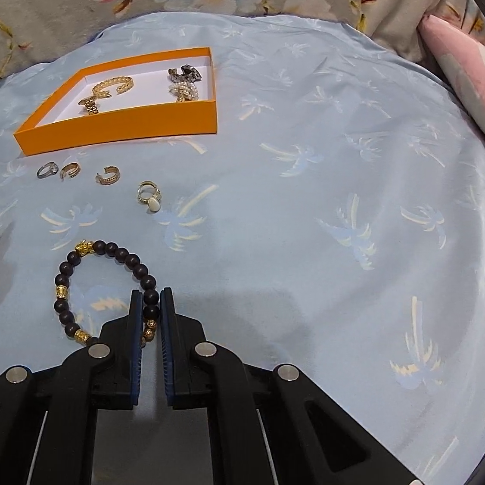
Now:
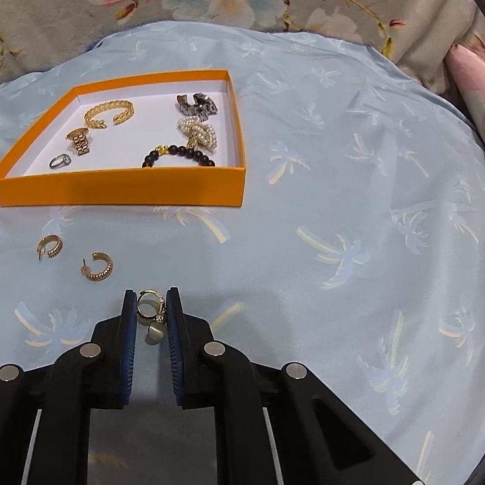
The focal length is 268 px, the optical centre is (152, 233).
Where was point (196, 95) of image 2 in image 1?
[183, 67]
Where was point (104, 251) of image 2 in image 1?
[113, 165]
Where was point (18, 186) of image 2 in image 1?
[43, 133]
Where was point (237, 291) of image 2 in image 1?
[213, 179]
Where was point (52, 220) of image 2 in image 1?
[71, 156]
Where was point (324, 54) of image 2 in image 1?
[298, 31]
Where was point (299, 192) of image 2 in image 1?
[263, 123]
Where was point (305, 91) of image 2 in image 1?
[277, 61]
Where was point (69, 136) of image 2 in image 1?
[81, 102]
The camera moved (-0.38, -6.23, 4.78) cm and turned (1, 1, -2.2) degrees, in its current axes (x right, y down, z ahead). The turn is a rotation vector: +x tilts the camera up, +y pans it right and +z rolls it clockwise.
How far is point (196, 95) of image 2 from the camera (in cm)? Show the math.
Match in image 1: (183, 67)
Lens distortion: too large to triangulate
Estimated depth ~ 25.0 cm
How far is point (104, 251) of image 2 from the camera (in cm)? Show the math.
Match in image 1: (113, 165)
Lens distortion: small
Corrected for the turn = (113, 165) rotated by (-1, -1, 2.2) degrees = (111, 168)
Parallax in y = 168 - 251 = -83 px
Pixels from centre = 168 - 233 = -65 px
Depth = (focal length * move down - pixels from centre * move ahead) / parallax = (268 * (-6.23) - (-65) * 4.78) / (-83) = (-1669.64 - (-310.7)) / (-83) = -1358.94 / (-83) = 16.4 cm
